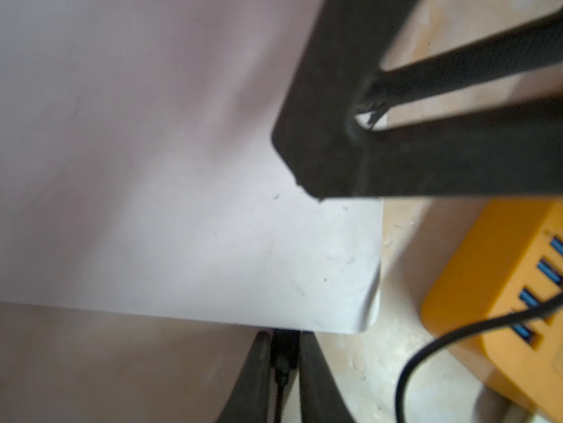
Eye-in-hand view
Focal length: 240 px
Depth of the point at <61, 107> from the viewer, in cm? Seen from the camera, the point at <61, 107> lies at a depth of 9.0cm.
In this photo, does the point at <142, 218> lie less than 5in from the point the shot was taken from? yep
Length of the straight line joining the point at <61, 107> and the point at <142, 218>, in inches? The actual distance between the point at <61, 107> and the point at <142, 218> is close to 2.0in.
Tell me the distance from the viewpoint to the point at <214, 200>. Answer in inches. From where the picture was taken, the point at <214, 200> is about 3.5in away.
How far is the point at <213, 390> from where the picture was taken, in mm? In camera coordinates, the point at <213, 390> has a depth of 93mm.
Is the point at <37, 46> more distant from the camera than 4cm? yep
